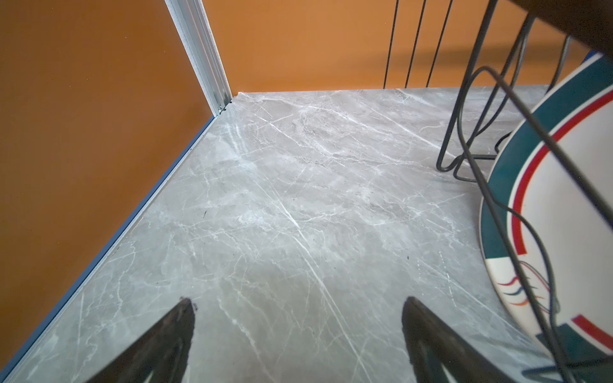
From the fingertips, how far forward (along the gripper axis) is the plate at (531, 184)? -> 3.1 inches
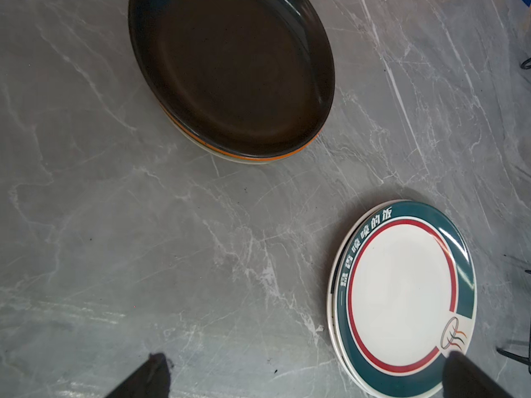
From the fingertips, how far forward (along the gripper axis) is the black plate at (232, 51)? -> 7.2 inches
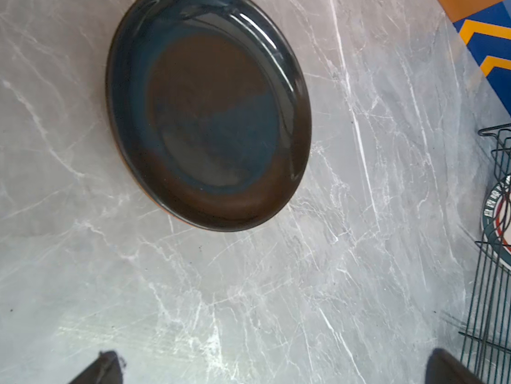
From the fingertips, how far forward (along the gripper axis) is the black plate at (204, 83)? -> 6.2 inches
